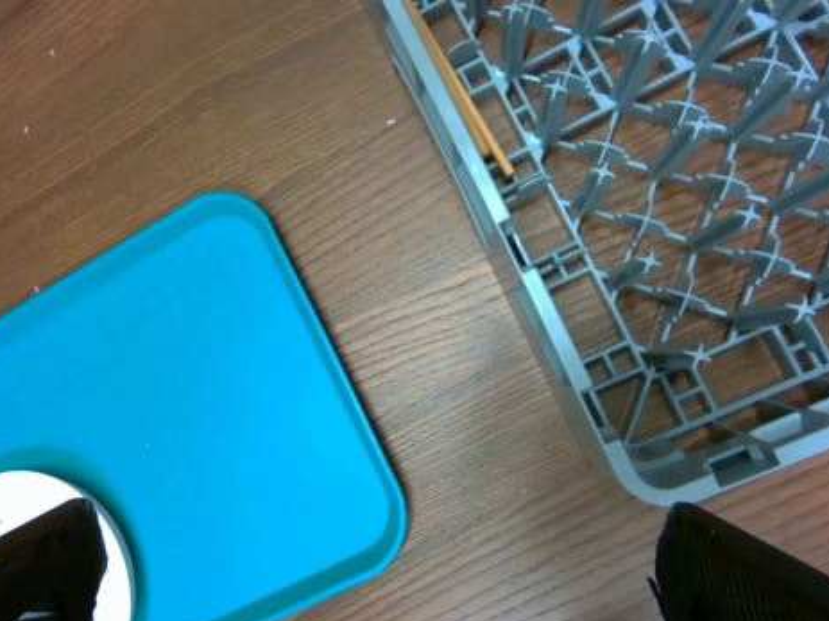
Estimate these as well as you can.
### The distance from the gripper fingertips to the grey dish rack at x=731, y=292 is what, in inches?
14.0 in

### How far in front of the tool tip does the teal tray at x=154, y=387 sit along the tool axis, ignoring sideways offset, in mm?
317 mm

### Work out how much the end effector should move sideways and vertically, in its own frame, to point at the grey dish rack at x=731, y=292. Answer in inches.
8.7 in right / 2.6 in down

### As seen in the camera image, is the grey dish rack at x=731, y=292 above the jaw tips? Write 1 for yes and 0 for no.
1

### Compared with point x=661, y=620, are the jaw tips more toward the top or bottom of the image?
top

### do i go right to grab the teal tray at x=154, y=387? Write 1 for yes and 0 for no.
0

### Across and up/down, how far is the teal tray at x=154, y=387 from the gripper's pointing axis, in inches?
7.0 in left / 6.5 in down

